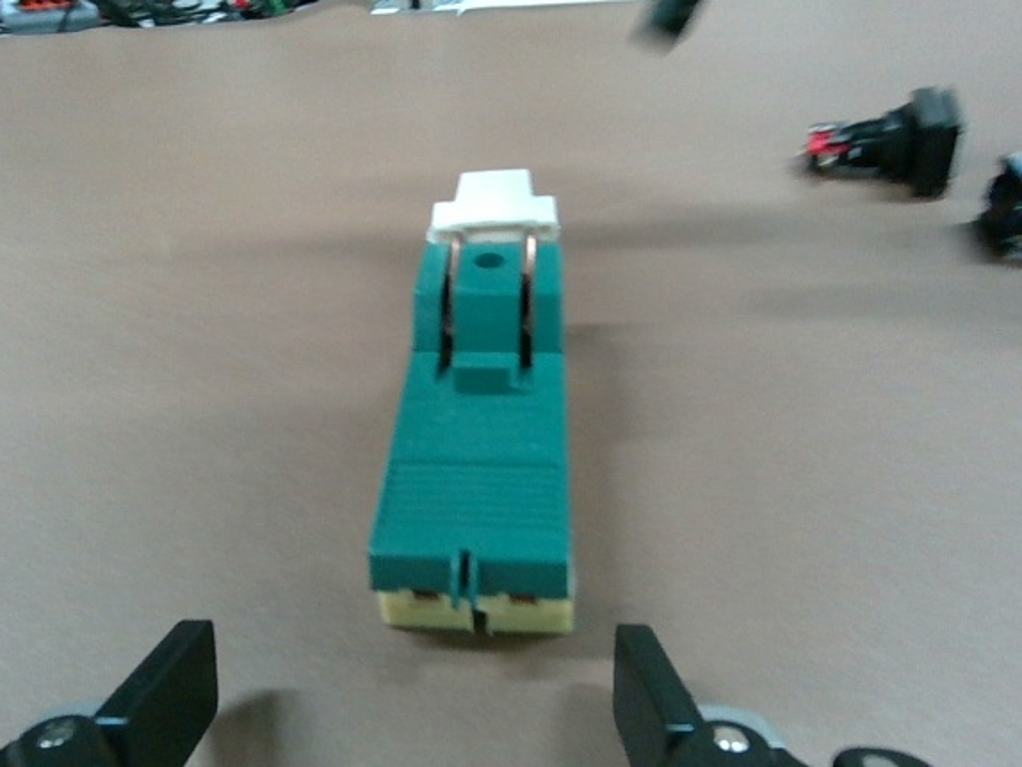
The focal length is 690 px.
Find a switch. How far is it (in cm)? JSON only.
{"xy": [481, 458], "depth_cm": 16.0}
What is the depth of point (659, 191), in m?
0.33
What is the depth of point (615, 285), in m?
0.27
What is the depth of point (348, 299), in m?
0.27
